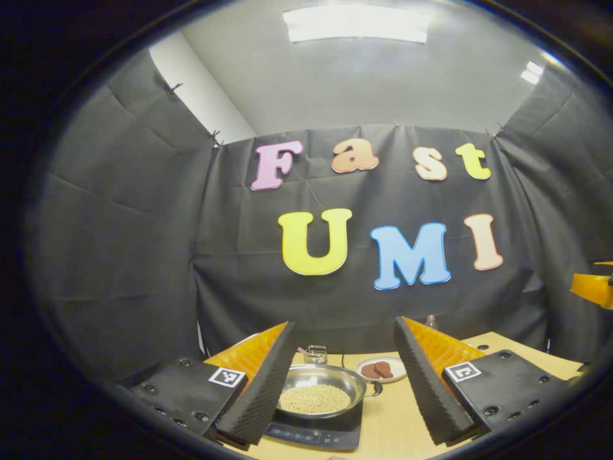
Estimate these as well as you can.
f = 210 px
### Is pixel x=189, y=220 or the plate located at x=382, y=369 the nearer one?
The plate located at x=382, y=369.

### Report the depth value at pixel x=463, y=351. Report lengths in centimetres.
About 6.4 centimeters.

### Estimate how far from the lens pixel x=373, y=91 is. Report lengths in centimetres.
About 183.9 centimeters.

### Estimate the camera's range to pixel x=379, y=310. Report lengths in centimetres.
About 80.6 centimeters.

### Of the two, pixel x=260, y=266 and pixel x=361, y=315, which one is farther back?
Pixel x=260, y=266.

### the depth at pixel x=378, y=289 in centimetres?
About 83.2 centimeters.

